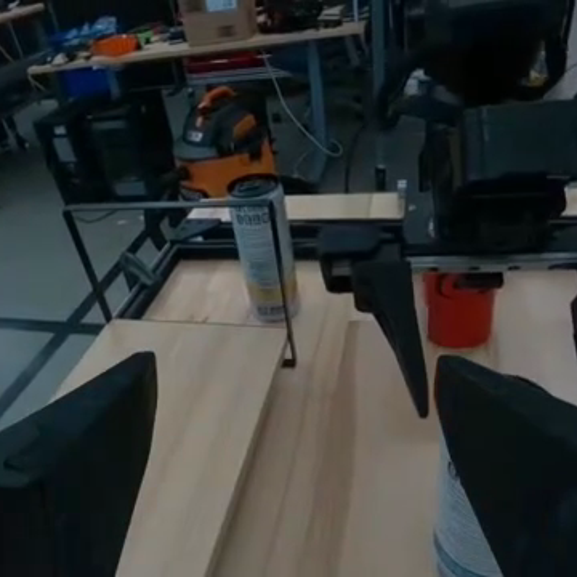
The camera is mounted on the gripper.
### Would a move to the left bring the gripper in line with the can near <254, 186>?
yes

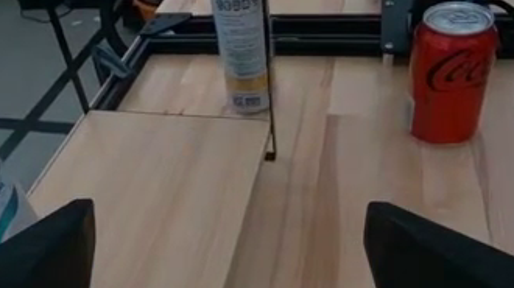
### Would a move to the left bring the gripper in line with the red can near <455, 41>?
no

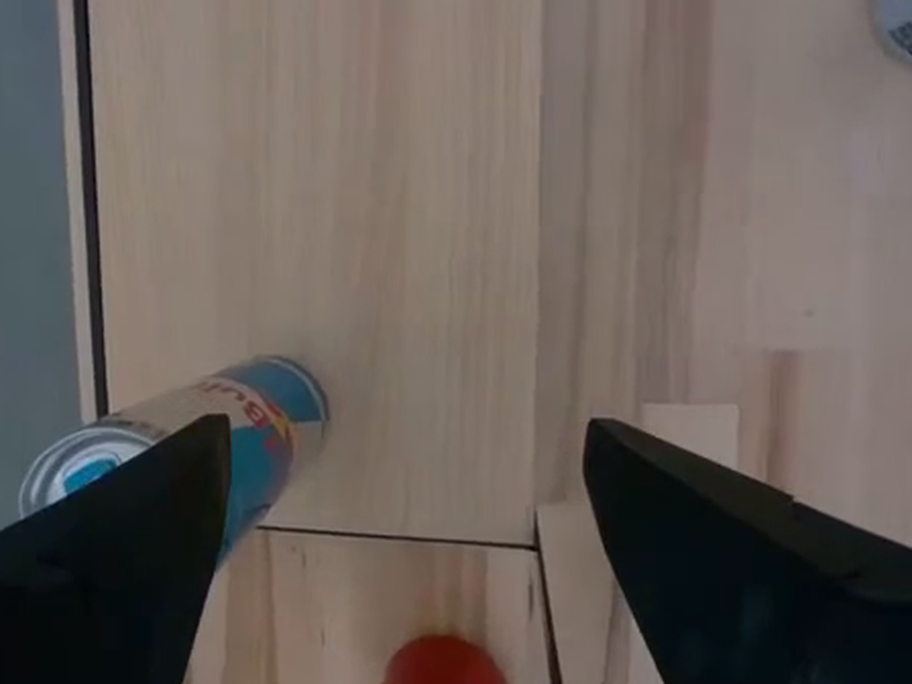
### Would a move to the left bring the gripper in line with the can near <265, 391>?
yes

